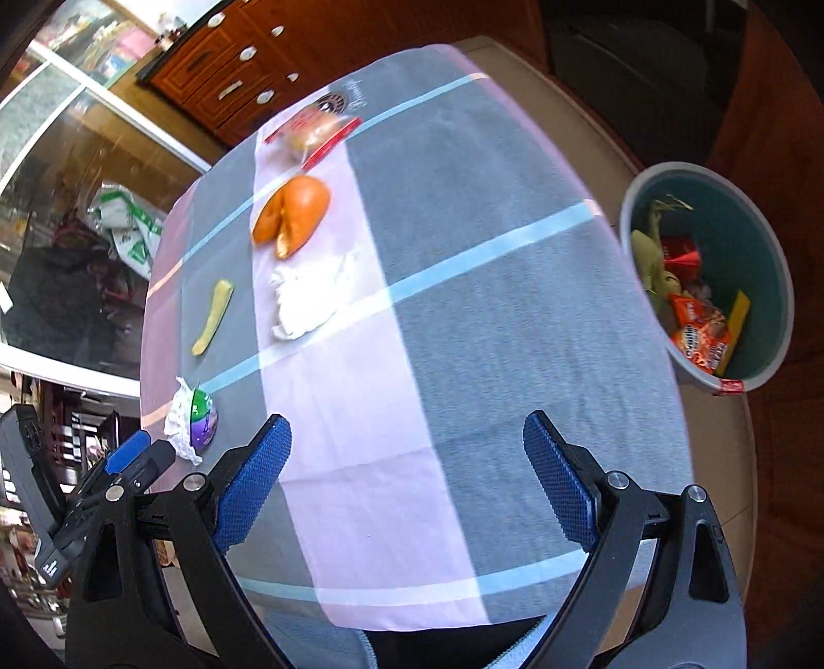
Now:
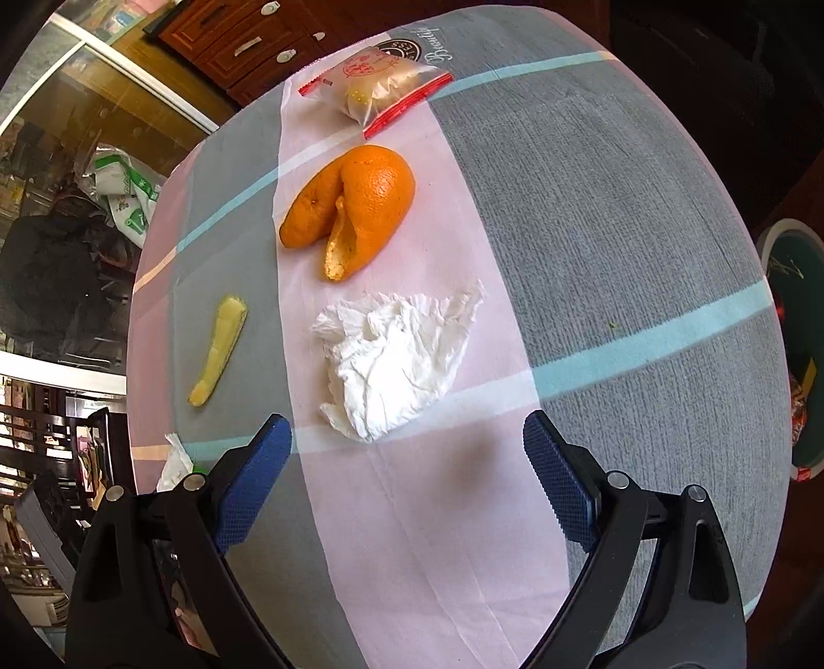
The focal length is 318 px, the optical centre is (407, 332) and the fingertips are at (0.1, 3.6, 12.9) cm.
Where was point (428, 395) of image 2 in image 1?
[329, 310]
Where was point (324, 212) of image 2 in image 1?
[276, 219]
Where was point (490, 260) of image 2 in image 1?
[366, 232]
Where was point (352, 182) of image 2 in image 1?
[288, 199]
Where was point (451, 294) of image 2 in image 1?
[345, 253]
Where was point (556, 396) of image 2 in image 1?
[402, 300]
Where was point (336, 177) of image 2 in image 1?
[281, 197]
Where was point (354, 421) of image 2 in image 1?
[287, 328]
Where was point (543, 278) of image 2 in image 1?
[395, 236]
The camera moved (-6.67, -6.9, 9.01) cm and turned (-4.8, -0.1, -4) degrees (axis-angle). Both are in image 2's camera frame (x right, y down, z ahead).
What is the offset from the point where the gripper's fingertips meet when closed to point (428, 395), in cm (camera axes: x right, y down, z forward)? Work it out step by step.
In image 1: (329, 310)
Lens distortion: small
Without the rotation = (329, 310) rotated by (4.8, 0.1, 4) degrees = (331, 278)
Disparity in y = 278 - 395 = -117 px
Pixels from centre = 278 - 332 = -54 px
Depth = (focal length * move down - pixels from centre * move ahead) / disparity = (318 * (-6.9) - (-54) * 9.01) / (-117) = (-2194.2 - (-486.54)) / (-117) = -1707.66 / (-117) = 14.6 cm
Right of the camera = (x - centre x) * depth / focal length = (428 - 407) * 14.6 / 318 = 1.0 cm
Down from the camera = (y - centre y) * depth / focal length = (395 - 332) * 14.6 / 318 = 2.9 cm
Offset = (right, down, depth) - fingertips = (1.0, 2.9, 14.6) - (0.1, 3.6, 12.9) = (0.9, -0.7, 1.7) cm
If I closed now, would that point be between the fingertips? no
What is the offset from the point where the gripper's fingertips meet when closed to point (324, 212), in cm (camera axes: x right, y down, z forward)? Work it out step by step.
In image 1: (276, 219)
Lens distortion: too large to triangulate
Depth ≈ 16.5 cm
Right of the camera ≈ -4.7 cm
Down from the camera ≈ -6.7 cm
Offset = (right, down, depth) - fingertips = (-4.7, -6.7, 16.5) - (0.1, 3.6, 12.9) = (-4.8, -10.3, 3.6) cm
If I closed now, would that point be between the fingertips? no
